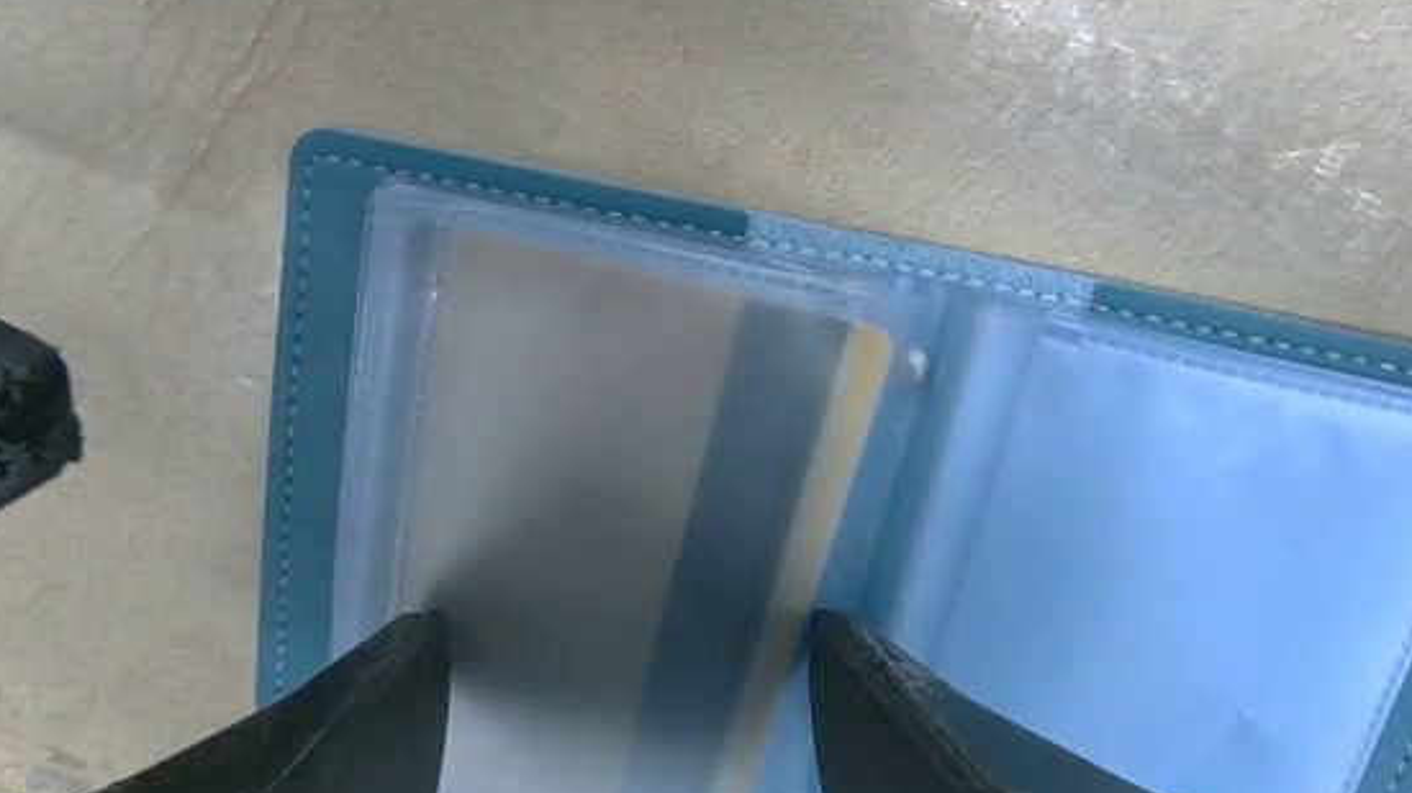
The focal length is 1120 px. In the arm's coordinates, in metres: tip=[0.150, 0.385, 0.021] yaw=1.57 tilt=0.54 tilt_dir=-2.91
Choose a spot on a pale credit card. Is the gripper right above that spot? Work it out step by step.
Pale credit card: at (637, 463)
Going straight down, the gripper lands at: (634, 630)
Offset right in the picture ≈ 0.001 m
Offset up in the picture ≈ 0.024 m
Picture right, in the arm's axes = (cos(yaw), sin(yaw)) = (cos(1.57), sin(1.57)) = (0.001, 1.000)
Picture up, in the arm's axes = (-sin(yaw), cos(yaw)) = (-1.000, 0.001)
Move = offset right × picture right + offset up × picture up = 0.001 × (0.001, 1.000) + 0.024 × (-1.000, 0.001) = (-0.024, 0.001) m
Goal = tip + move = (0.150, 0.385) + (-0.024, 0.001) = (0.126, 0.386) m
Length of the move = √((-0.024)² + 0.001²) = 0.024 m
Lined up (within 0.02 m)? 0.024 ≥ 0.02, so no
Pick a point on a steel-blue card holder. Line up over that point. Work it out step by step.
Steel-blue card holder: at (301, 437)
Going straight down, the gripper lands at: (634, 630)
Offset right in the picture ≈ -0.046 m
Offset up in the picture ≈ 0.025 m
Picture right, in the arm's axes = (cos(yaw), sin(yaw)) = (cos(1.57), sin(1.57)) = (0.001, 1.000)
Picture up, in the arm's axes = (-sin(yaw), cos(yaw)) = (-1.000, 0.001)
Move = offset right × picture right + offset up × picture up = -0.046 × (0.001, 1.000) + 0.025 × (-1.000, 0.001) = (-0.025, -0.046) m
Goal = tip + move = (0.150, 0.385) + (-0.025, -0.046) = (0.125, 0.339) m
Length of the move = √((-0.025)² + (-0.046)²) = 0.052 m
Lined up already (within 0.02 m)? 0.052 ≥ 0.02, so no
